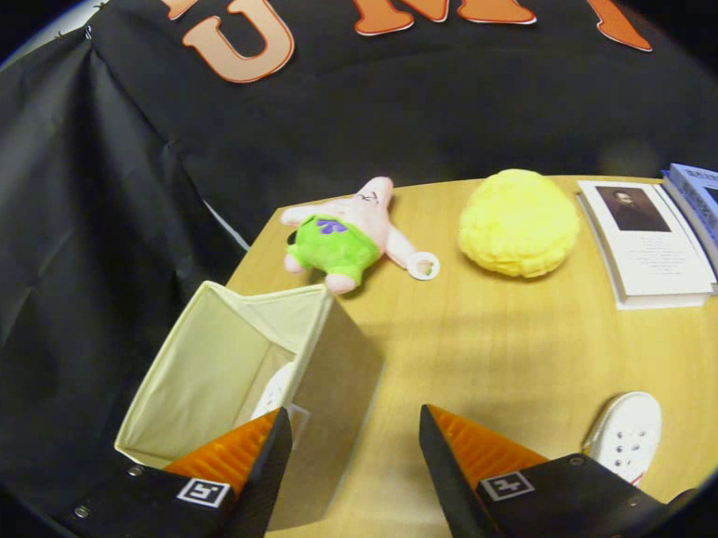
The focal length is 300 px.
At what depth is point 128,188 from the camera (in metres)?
0.664

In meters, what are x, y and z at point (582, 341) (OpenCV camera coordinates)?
(0.258, 0.090, 0.273)

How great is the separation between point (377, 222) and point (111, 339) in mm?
779

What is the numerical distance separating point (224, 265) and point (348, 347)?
0.819 metres

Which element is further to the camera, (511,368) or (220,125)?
(220,125)

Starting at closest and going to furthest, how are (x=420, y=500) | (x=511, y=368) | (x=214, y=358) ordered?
(x=420, y=500)
(x=511, y=368)
(x=214, y=358)

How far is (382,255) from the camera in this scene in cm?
45.6

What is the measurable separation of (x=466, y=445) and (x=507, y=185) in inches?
14.61

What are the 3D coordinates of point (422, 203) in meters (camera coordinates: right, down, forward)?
(0.123, -0.145, 0.569)

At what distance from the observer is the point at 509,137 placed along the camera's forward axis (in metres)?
0.528

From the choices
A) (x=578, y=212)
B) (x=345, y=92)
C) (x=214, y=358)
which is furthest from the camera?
(x=345, y=92)

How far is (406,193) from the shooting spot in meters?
0.620

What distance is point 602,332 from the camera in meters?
0.268

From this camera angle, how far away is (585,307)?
0.300 m

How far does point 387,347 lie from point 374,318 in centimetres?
5.8

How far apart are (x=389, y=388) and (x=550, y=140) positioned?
61.8cm

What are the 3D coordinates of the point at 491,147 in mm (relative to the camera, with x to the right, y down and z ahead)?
(283, -303, 564)

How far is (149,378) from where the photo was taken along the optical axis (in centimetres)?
26.2

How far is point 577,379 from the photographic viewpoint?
0.247m

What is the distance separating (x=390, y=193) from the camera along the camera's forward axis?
553mm

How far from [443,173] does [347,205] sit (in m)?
0.329

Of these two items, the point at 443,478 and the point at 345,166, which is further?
the point at 345,166

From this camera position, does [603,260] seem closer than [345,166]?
Yes
